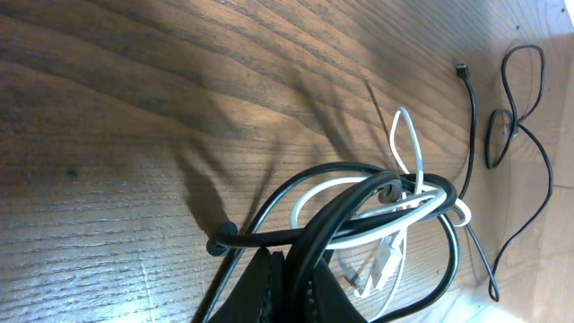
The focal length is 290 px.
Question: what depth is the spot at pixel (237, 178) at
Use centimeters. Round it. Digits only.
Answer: 15

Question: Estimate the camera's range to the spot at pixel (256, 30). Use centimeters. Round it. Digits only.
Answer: 14

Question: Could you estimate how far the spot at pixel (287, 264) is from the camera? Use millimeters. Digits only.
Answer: 80

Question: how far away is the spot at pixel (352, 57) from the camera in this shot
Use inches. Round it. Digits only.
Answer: 8

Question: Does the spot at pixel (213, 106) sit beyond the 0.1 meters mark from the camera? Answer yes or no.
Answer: Yes.

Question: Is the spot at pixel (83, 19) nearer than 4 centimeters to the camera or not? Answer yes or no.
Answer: No.

